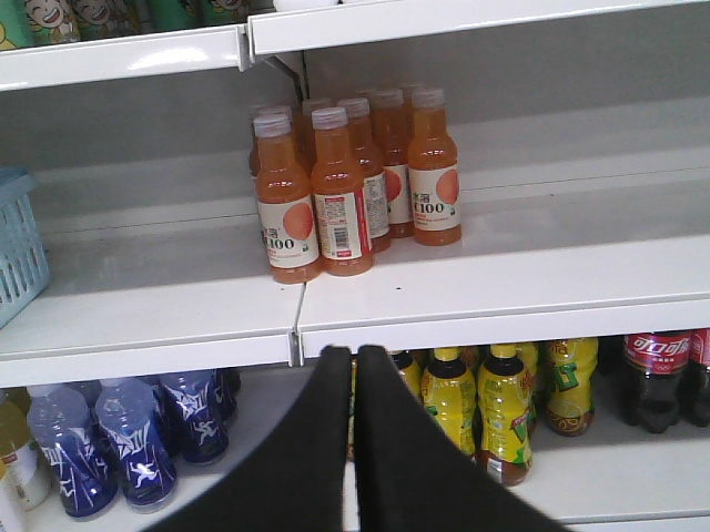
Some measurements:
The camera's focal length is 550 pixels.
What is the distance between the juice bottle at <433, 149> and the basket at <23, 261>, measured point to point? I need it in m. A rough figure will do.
~0.52 m

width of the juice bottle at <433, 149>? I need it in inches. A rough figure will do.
~2 in

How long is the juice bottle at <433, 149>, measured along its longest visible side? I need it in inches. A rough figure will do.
~8 in

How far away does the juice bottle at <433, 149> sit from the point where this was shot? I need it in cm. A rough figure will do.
~68 cm

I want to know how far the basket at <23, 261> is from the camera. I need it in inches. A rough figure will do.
~27 in

